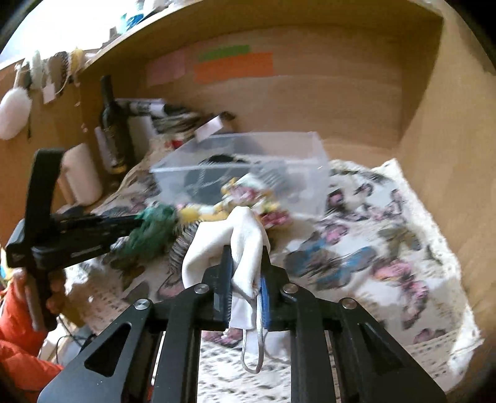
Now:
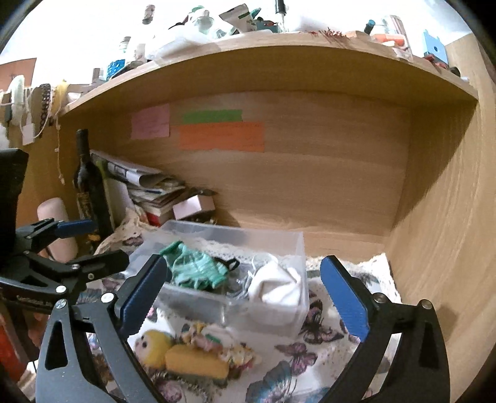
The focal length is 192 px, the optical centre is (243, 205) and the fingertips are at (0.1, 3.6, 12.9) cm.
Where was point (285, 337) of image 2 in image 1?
[314, 215]
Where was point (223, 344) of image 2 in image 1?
[255, 190]
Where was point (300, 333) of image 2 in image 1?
[327, 212]
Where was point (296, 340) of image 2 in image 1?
[325, 218]
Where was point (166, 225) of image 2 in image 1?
[190, 143]
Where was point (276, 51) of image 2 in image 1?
out of view
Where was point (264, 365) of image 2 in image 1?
[297, 233]
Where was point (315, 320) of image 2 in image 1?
[339, 203]
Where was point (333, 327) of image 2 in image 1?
[357, 211]
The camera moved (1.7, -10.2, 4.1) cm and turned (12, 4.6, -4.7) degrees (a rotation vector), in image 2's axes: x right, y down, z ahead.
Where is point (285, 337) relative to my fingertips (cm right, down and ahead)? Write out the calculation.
Same point in image 1: (314, 215)
Lens distortion: too large to triangulate
Depth ≈ 20.4 cm
Right of the camera ≈ 5.5 cm
Down from the camera ≈ 17.4 cm
Offset = (right, down, depth) - fingertips = (5.5, 17.4, 20.4) - (0.1, 3.6, 12.9) = (5.4, 13.8, 7.5) cm
Between the fingers? no
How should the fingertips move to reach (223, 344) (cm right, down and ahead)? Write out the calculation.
Same point in image 1: (255, 190)
Lens distortion: too large to triangulate
Depth ≈ 14.1 cm
Right of the camera ≈ -1.9 cm
Down from the camera ≈ 12.8 cm
Offset = (right, down, depth) - fingertips = (-1.9, 12.8, 14.1) - (0.1, 3.6, 12.9) = (-2.0, 9.2, 1.2) cm
Between the fingers? no
